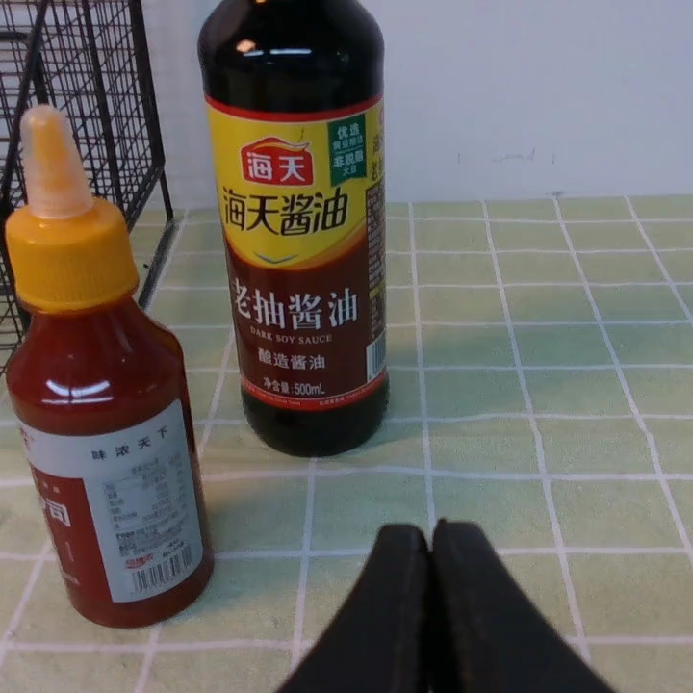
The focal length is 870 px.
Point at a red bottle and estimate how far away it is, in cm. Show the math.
Position in the image: (98, 367)
Opposite edges: (9, 389), (178, 341)
Apparent size = √((178 - 9)² + (389 - 341)²) = 176 px
Real size ≈ 5.0 cm
Distance from the camera = focal length · real size / apparent size = 870 · 5.0 / 176 = 24.7 cm
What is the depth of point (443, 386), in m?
0.425
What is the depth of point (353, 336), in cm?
35.0
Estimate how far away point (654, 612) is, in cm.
31.1
